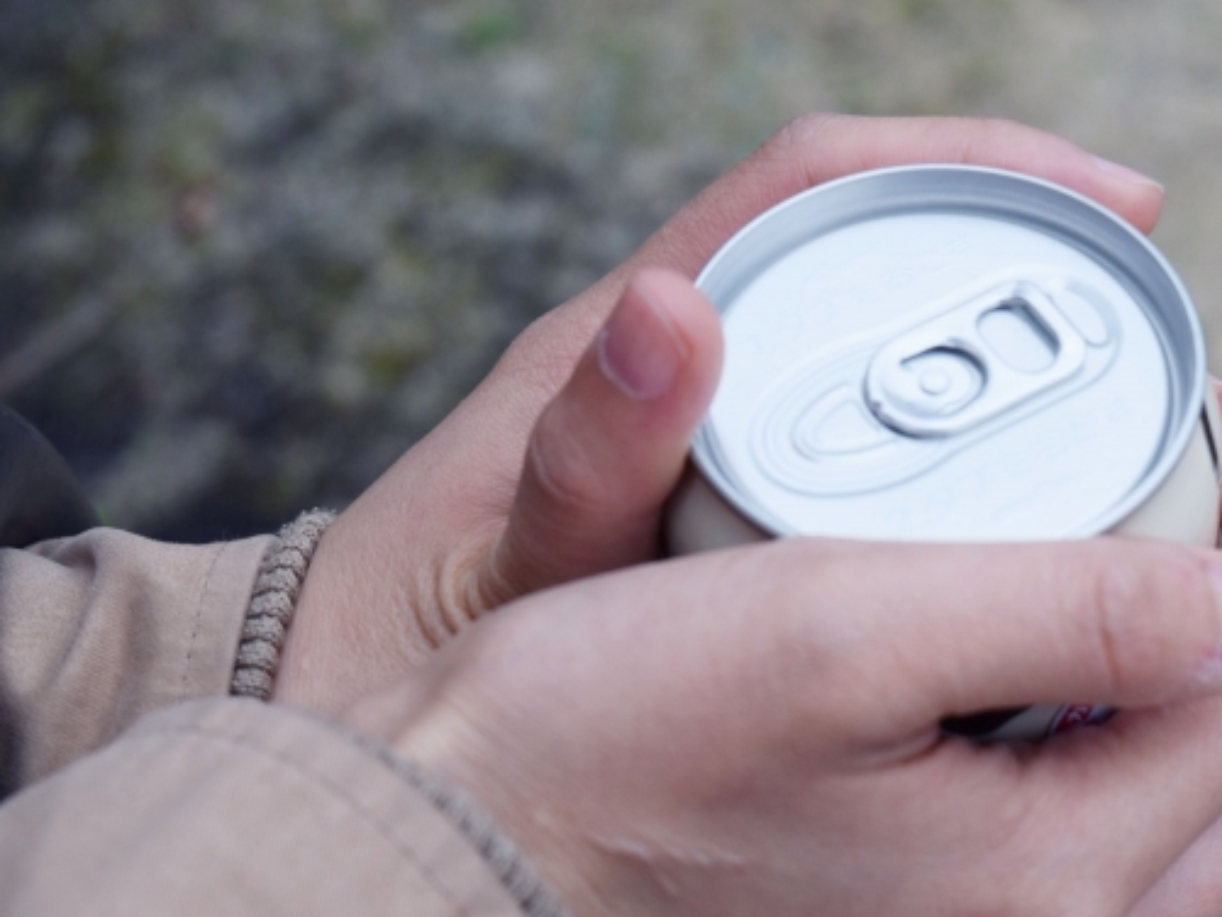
The distance from the camera to the aluminum can at pixel (954, 381) is 9 in.
Measured from the camera, the point at (820, 825) is 9 in away.
Between the aluminum can at pixel (954, 381) and the point at (764, 459), the distance is 1 in.
Measured point to point, the point at (1154, 501) and the point at (820, 825) are 2 in apart.
The point at (1154, 501) has a depth from the camera of 9 in.
From the lens, the point at (564, 479) is about 9 in away.
